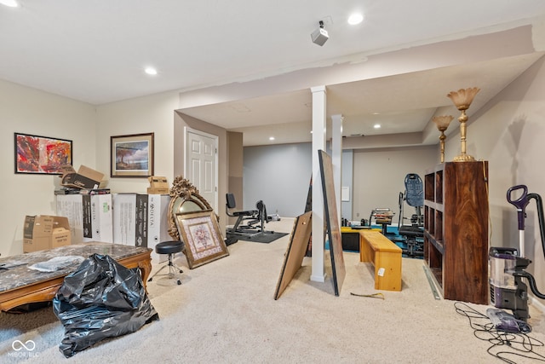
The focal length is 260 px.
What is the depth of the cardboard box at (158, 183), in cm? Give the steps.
Edges: (147, 188), (169, 188)
Physical span ≈ 35.0 cm
Apparent span = 169 - 147 = 22 px
Distance from the camera = focal length × physical span / apparent span = 260 × 35.0 / 22 = 413.6 cm
